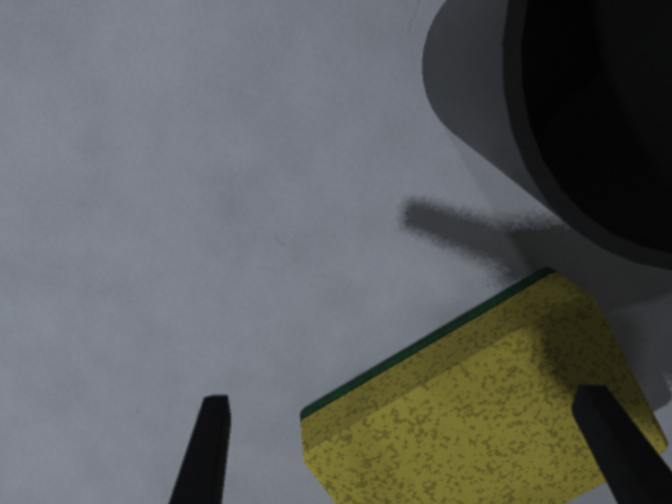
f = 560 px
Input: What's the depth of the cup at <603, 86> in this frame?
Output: 18 cm
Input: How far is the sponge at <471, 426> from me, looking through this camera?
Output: 19 cm
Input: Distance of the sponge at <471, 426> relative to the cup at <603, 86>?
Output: 11 cm
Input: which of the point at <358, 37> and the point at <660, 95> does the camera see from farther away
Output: the point at <358, 37>
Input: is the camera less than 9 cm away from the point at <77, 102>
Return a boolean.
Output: false
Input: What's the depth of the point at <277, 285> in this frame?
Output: 20 cm
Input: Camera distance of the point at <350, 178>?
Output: 19 cm
